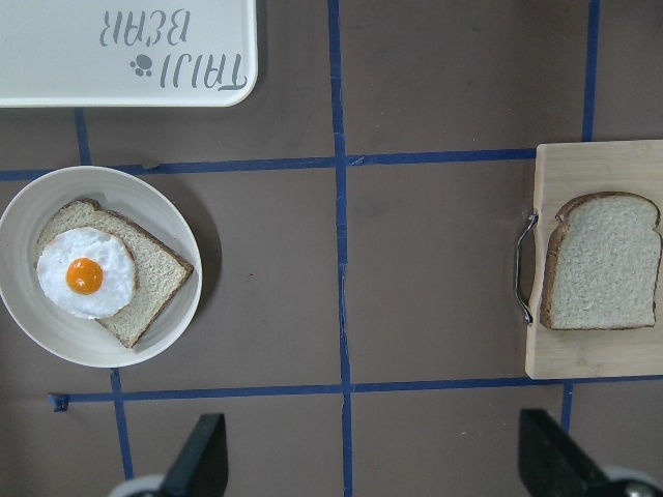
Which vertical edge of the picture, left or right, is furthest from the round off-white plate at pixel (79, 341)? right
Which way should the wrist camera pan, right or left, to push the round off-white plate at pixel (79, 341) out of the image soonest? right
